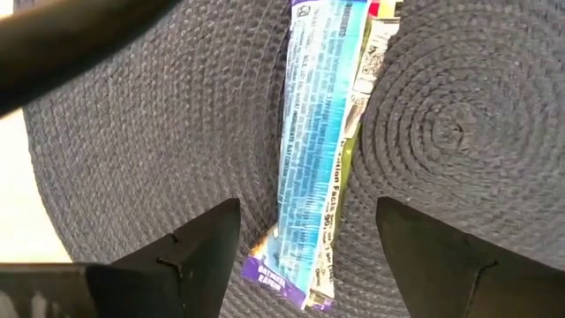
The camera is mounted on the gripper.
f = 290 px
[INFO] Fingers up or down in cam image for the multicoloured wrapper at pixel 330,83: up
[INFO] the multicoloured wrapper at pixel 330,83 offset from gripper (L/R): 0.6 cm right
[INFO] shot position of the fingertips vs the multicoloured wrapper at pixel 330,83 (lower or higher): lower
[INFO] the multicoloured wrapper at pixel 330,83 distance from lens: 10.0 cm
